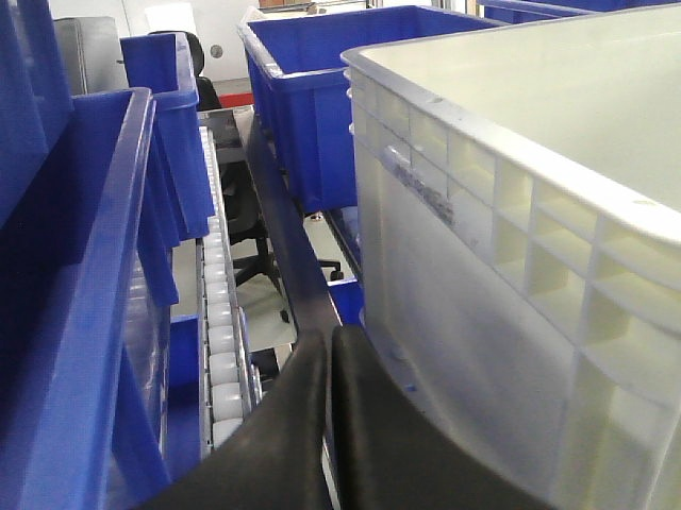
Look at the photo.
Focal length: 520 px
[request] Is the point at <228, 329> farther from the camera than the point at <438, 478>, or is it the other way around?
[reply] The point at <228, 329>.
[request] I need the actual distance from the point at <292, 40> to the point at <494, 317>, not the on-screen one. I need it in millimeters. No need to be exact. Spell it out.
[reply] Eight hundred seven millimetres.
[request] How far into the scene is the point at <66, 117>, counting from the camera (millimeters)? No need to be exact. Spell it out.
[reply] Four hundred sixty-two millimetres.
[request] I need the actual distance from the point at <208, 269> to the point at <228, 329>, not the on-screen one. I need it in millimeters. No need to be exact. Spell it out.
[reply] One hundred seven millimetres.
[request] Estimate the camera's range to the point at <676, 155>. I need it in millimeters. No need to be exact. Spell it out.
[reply] Four hundred forty-nine millimetres.
[request] How far does the point at <292, 40> lie from the point of view of this shot (millimeters)? No need to be exact. Spell it out.
[reply] Nine hundred thirty-three millimetres.
[request] How far is the point at <66, 117> located from the point at <676, 155> (millimeters)? No need to be exact. Spell it out.
[reply] Five hundred twenty-eight millimetres.
[request] How far back from the lens is the point at <208, 269> (millimeters)? No need to be exact. Spell it out.
[reply] Five hundred sixty-one millimetres.
